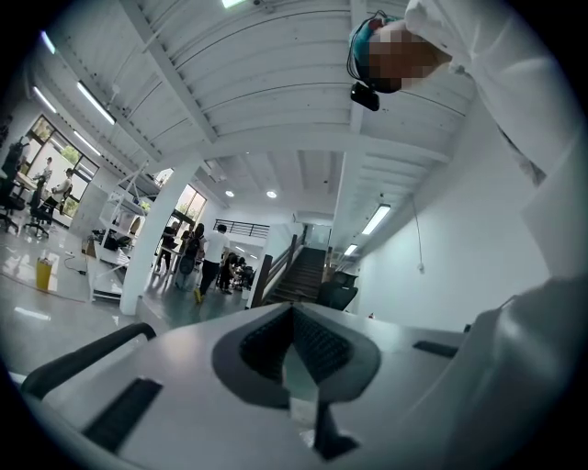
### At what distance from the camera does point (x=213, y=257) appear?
around 2.43m

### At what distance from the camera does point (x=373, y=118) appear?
around 1.11m

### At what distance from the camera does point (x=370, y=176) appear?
around 1.91m

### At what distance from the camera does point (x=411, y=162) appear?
around 1.45m

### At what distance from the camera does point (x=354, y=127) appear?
around 1.15m

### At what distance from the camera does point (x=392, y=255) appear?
around 2.50m

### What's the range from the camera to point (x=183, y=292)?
around 2.30m

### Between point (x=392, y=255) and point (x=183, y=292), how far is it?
around 4.40m

